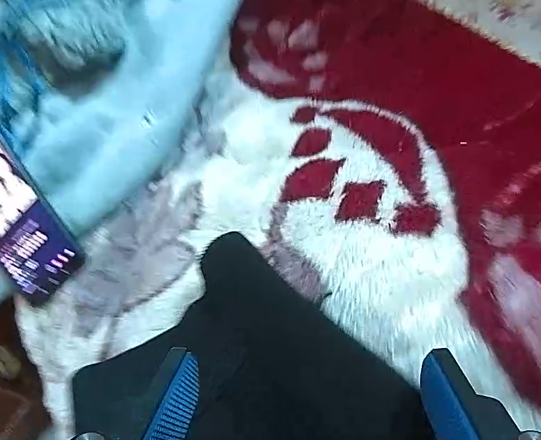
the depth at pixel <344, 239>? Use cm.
18.2
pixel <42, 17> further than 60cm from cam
No
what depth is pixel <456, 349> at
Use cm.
12.8
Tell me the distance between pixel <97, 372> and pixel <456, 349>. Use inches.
6.2
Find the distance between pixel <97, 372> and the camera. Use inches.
7.2
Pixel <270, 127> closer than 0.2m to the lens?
No
